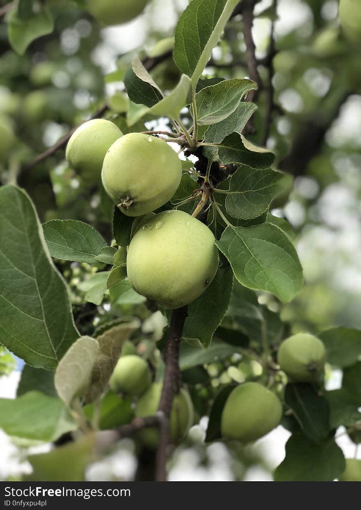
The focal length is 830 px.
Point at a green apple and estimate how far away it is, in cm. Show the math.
Location: (172, 259)
Endpoints: (155, 300), (189, 215)
Apparent span = √((189 - 155)² + (300 - 215)²) = 92 px
True span ≈ 5.7 cm
Distance from the camera = focal length × true span / apparent span = 830 × 5.7 / 92 = 51.4 cm
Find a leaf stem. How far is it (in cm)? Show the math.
Location: (195, 119)
Endpoints: (193, 92), (195, 145)
Apparent span = √((195 - 193)² + (145 - 92)²) = 53 px
True span ≈ 3.4 cm
Distance from the camera = focal length × true span / apparent span = 830 × 3.4 / 53 = 53.2 cm
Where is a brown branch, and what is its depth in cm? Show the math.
Location: (169, 387)
Endpoints: (158, 480), (178, 309)
Apparent span = √((178 - 158)² + (480 - 309)²) = 172 px
True span ≈ 10.1 cm
Distance from the camera = focal length × true span / apparent span = 830 × 10.1 / 172 = 48.7 cm
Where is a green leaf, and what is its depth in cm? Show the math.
Location: (262, 259)
Endpoints: (225, 230), (300, 289)
Apparent span = √((300 - 225)² + (289 - 230)²) = 95 px
True span ≈ 6.2 cm
Distance from the camera = focal length × true span / apparent span = 830 × 6.2 / 95 = 54.2 cm
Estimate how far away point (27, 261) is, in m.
0.485
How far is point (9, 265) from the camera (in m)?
0.489
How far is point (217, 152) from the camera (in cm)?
55.8
